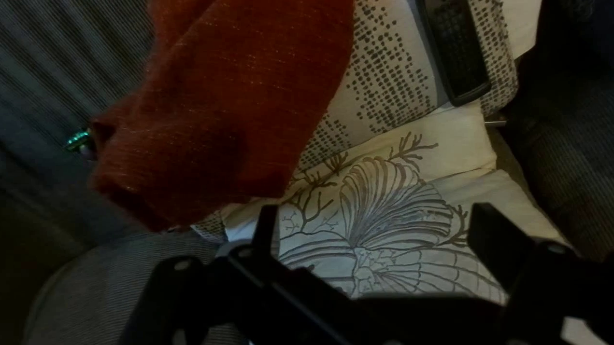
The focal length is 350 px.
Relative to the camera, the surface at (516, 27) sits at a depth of 51.2 cm.
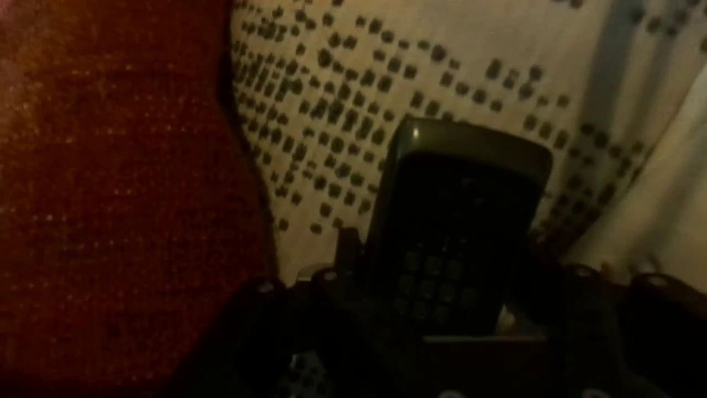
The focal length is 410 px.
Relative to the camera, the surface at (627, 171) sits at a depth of 14.8 cm.
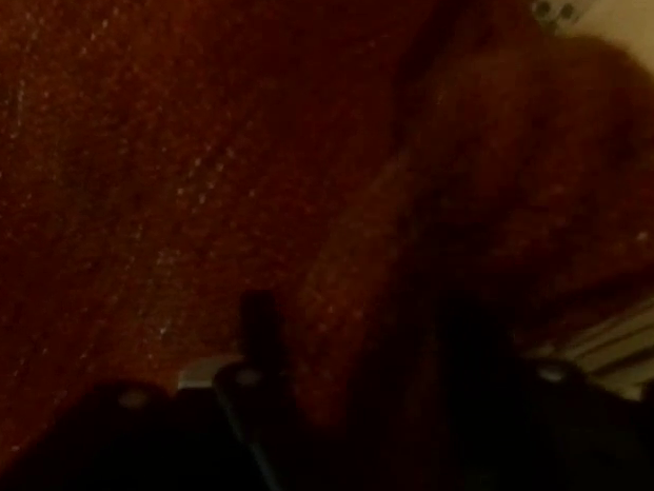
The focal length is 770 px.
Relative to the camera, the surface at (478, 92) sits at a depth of 17.9 cm.
